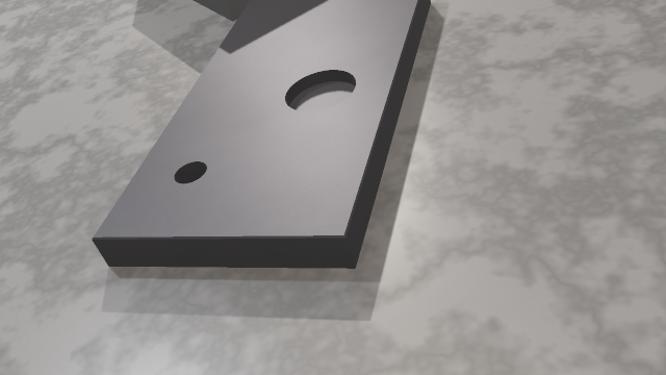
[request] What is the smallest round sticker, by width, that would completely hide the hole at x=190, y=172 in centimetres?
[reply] Around 1.1 centimetres
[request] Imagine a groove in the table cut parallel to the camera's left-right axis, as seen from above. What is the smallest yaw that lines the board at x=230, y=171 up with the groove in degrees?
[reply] Around 76 deg
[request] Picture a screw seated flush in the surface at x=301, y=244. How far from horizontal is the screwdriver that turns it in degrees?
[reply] Around 0 deg
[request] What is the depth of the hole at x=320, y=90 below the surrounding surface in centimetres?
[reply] Around 0.5 centimetres
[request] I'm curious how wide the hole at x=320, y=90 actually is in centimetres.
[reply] Around 2.6 centimetres
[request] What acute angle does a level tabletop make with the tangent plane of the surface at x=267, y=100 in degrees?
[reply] Around 0 deg
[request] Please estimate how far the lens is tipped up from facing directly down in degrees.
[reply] Around 52 deg
